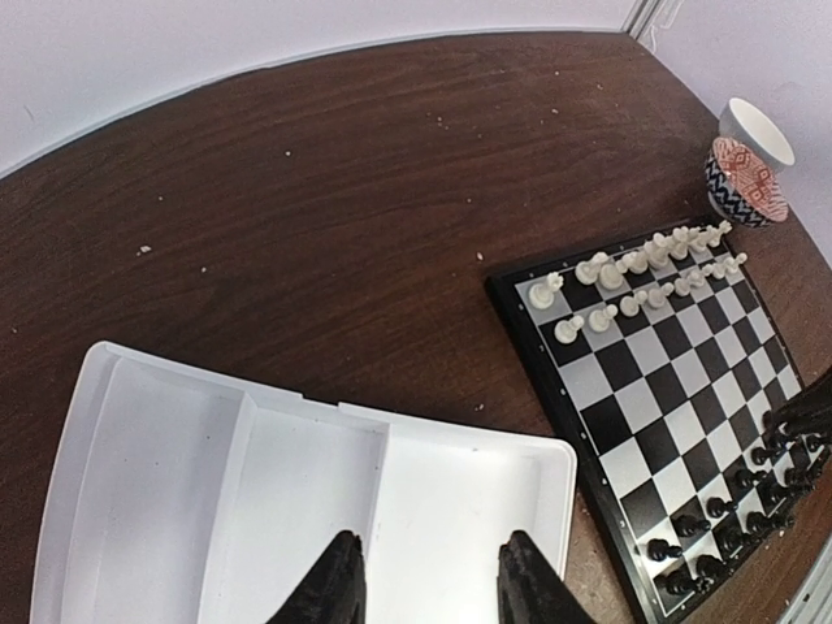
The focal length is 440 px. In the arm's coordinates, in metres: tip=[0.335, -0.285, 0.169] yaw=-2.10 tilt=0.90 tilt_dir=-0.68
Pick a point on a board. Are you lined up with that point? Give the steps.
Board: at (659, 399)
Where the gripper would land if lowered straight down: (382, 535)
Error right in the image ~ 0.192 m
Error up in the image ~ 0.083 m
Image right, in the arm's axes = (cos(yaw), sin(yaw)) = (cos(-2.10), sin(-2.10)) = (-0.505, -0.863)
Image up, in the arm's axes = (-sin(yaw), cos(yaw)) = (0.863, -0.505)
Move = error right * image right + error up * image up = 0.192 * (-0.505, -0.863) + 0.083 * (0.863, -0.505) = (-0.025, -0.208) m
Target = tip + move = (0.335, -0.285) + (-0.025, -0.208) = (0.310, -0.493) m
Length of the move = sqrt((-0.025)**2 + (-0.208)**2) = 0.209 m
Lined up (within 0.02 m)? 0.209 >= 0.02, so no
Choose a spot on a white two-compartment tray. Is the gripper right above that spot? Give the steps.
White two-compartment tray: at (203, 486)
Where the gripper would land if lowered straight down: (382, 535)
Error right in the image ~ -0.107 m
Error up in the image ~ 0.019 m
Image right, in the arm's axes = (cos(yaw), sin(yaw)) = (cos(-2.10), sin(-2.10)) = (-0.505, -0.863)
Image up, in the arm's axes = (-sin(yaw), cos(yaw)) = (0.863, -0.505)
Move = error right * image right + error up * image up = -0.107 * (-0.505, -0.863) + 0.019 * (0.863, -0.505) = (0.070, 0.083) m
Target = tip + move = (0.335, -0.285) + (0.070, 0.083) = (0.405, -0.202) m
Length of the move = sqrt(0.070**2 + 0.083**2) = 0.109 m
Lined up (within 0.02 m)? 0.109 >= 0.02, so no
